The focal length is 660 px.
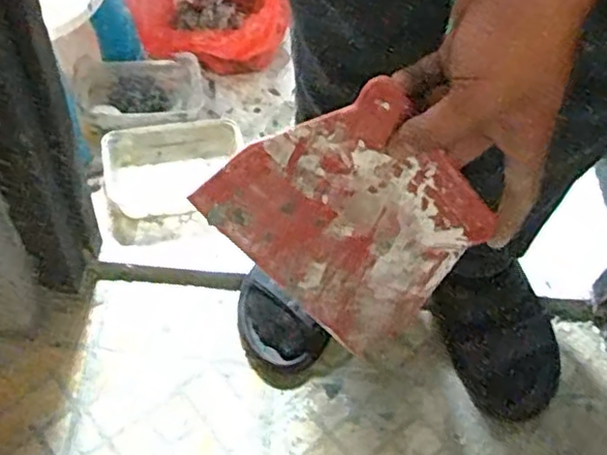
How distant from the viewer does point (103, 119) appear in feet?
2.831

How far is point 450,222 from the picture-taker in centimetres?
42.1

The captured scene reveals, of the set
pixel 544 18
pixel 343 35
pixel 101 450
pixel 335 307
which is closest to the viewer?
pixel 544 18

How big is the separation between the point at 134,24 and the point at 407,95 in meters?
0.679

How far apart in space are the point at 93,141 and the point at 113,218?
0.122 meters

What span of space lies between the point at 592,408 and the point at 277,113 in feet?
1.822

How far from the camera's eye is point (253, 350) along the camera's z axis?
2.447 ft

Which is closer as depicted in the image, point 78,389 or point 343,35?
point 343,35

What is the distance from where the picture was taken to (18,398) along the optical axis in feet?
2.260

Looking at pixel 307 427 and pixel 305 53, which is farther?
pixel 307 427

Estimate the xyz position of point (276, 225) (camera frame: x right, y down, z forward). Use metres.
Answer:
(-0.016, -0.001, 0.395)

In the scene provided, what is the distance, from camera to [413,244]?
42.4cm

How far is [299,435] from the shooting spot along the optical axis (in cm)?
70.6

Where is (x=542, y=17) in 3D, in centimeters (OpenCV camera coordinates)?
(11.3, -9.9, 31.2)

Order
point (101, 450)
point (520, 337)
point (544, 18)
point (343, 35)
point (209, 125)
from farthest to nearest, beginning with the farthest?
point (209, 125)
point (520, 337)
point (101, 450)
point (343, 35)
point (544, 18)

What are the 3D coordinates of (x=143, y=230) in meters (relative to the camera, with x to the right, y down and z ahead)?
(-0.198, 0.003, 0.808)

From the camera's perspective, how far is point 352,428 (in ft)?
2.314

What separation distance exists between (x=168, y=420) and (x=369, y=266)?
38.1cm

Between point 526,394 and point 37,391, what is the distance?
54.0 cm

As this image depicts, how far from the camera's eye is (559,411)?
0.750 meters

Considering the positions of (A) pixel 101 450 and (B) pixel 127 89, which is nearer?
(A) pixel 101 450

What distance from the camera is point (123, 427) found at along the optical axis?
0.697m

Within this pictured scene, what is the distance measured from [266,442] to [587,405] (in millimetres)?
367
